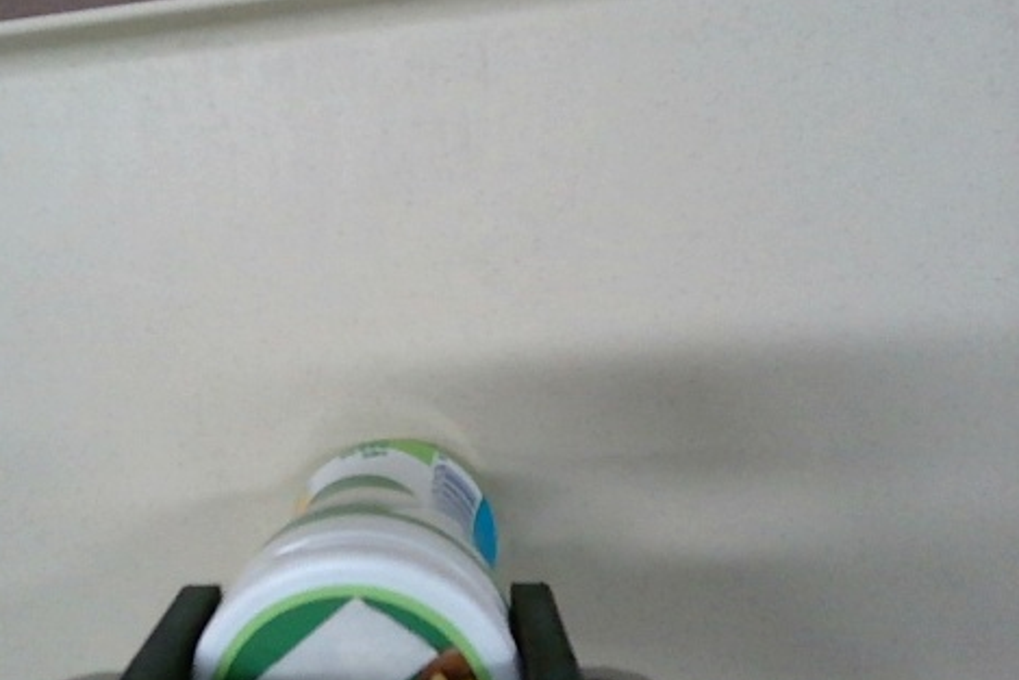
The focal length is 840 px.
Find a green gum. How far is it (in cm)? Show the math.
Position in the image: (361, 676)
Opposite edges: (198, 644), (516, 644)
Apparent size = 516 − 198 = 318 px
Physical size ≈ 4.9 cm
Depth = focal length × physical size / apparent size = 840 × 4.9 / 318 = 12.9 cm
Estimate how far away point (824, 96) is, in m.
0.199
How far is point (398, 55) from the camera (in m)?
0.205
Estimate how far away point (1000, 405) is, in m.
0.202
